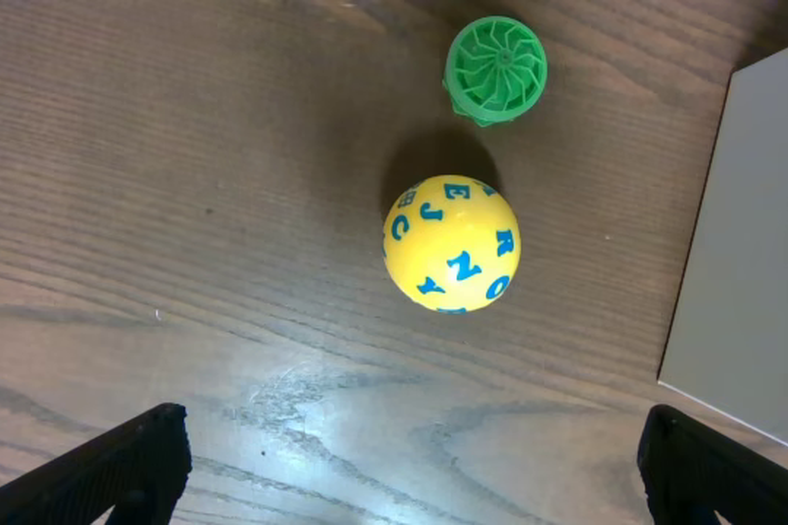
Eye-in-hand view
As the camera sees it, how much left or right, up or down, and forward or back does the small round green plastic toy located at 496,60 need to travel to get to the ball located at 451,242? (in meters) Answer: left 0.026; down 0.093; back 0.037
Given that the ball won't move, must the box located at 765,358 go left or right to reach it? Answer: left
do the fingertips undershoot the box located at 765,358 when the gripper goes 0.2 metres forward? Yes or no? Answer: No
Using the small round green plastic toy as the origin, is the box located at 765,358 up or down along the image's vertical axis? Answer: down
